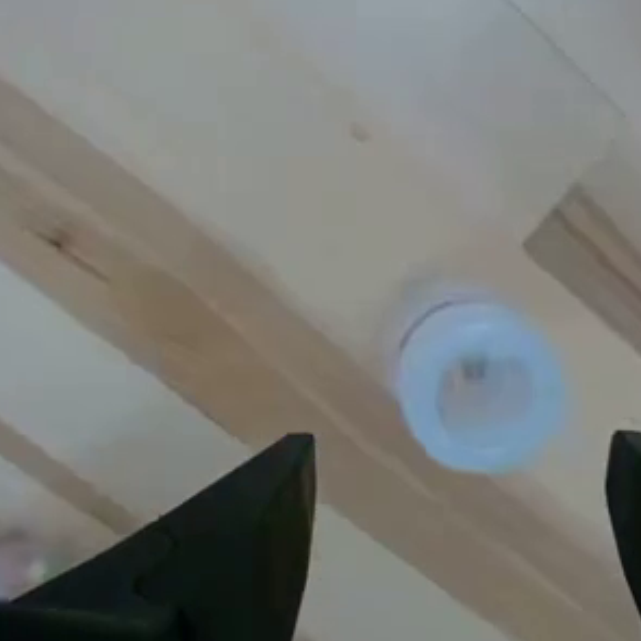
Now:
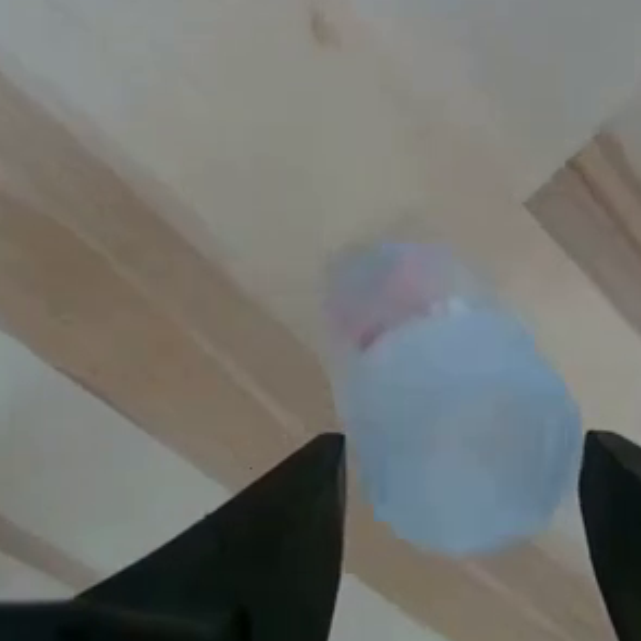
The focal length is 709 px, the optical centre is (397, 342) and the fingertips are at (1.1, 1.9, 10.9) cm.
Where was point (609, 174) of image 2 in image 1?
[584, 217]
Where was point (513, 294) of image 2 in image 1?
[525, 319]
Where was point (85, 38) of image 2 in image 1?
[198, 153]
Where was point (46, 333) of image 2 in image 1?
[173, 369]
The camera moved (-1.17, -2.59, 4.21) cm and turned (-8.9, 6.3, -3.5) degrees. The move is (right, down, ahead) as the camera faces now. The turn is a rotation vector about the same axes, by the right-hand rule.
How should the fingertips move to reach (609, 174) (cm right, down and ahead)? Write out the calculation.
In image 1: (584, 217)
Lens distortion: small
Corrected for the turn = (584, 217) rotated by (8.9, -6.3, 3.5) degrees = (519, 113)
Parallax in x = 519 - 609 = -90 px
Pixels from centre = 519 - 397 = 122 px
Depth = (focal length * move right - pixels from centre * move ahead) / parallax = (709 * (-1.17) - 122 * 4.21) / (-90) = (-829.53 - 513.62) / (-90) = -1343.15 / (-90) = 14.9 cm
Right of the camera = (x - centre x) * depth / focal length = (609 - 397) * 14.9 / 709 = 4.5 cm
Down from the camera = (y - centre y) * depth / focal length = (174 - 342) * 14.9 / 709 = -3.5 cm
From the fingertips = (right, down, depth) - fingertips = (4.5, -3.5, 14.9) - (1.1, 1.9, 10.9) = (3.4, -5.4, 4.0) cm
Would closing now pinch that exact spot? no
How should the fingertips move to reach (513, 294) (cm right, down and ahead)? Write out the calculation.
In image 1: (525, 319)
Lens distortion: small
Corrected for the turn = (525, 319) rotated by (8.9, -6.3, 3.5) degrees = (452, 214)
Parallax in y = 214 - 294 = -80 px
Pixels from centre = 214 - 342 = -128 px
Depth = (focal length * move down - pixels from centre * move ahead) / parallax = (709 * (-2.59) - (-128) * 4.21) / (-80) = (-1836.31 - (-538.88)) / (-80) = -1297.43 / (-80) = 16.2 cm
Right of the camera = (x - centre x) * depth / focal length = (513 - 397) * 16.2 / 709 = 2.7 cm
Down from the camera = (y - centre y) * depth / focal length = (294 - 342) * 16.2 / 709 = -1.1 cm
From the fingertips = (right, down, depth) - fingertips = (2.7, -1.1, 16.2) - (1.1, 1.9, 10.9) = (1.6, -3.0, 5.3) cm
Would closing now pinch that exact spot? no
